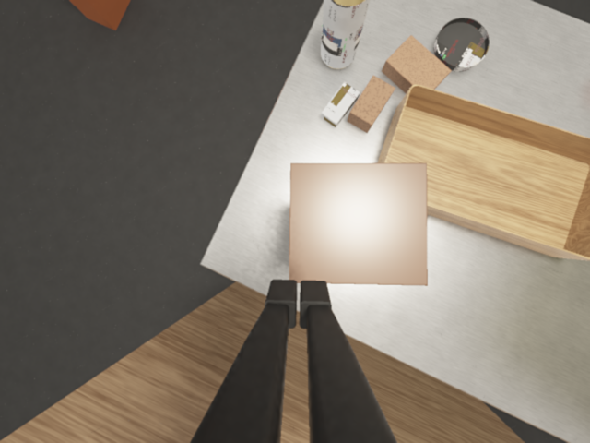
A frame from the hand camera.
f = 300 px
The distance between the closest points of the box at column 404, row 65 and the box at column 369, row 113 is 2.3 cm.
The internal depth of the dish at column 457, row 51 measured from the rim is 0.9 cm.
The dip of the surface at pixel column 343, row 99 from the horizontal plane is 0°.
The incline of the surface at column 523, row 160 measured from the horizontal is 0°.
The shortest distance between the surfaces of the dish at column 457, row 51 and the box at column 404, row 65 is 1.7 cm.
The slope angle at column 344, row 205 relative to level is 0°.
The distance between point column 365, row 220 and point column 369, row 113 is 25.7 cm.
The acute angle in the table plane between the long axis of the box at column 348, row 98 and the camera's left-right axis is 53°.
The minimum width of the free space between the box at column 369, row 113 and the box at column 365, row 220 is 9.9 cm.
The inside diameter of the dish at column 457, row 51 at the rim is 7.3 cm.
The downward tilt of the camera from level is 87°.
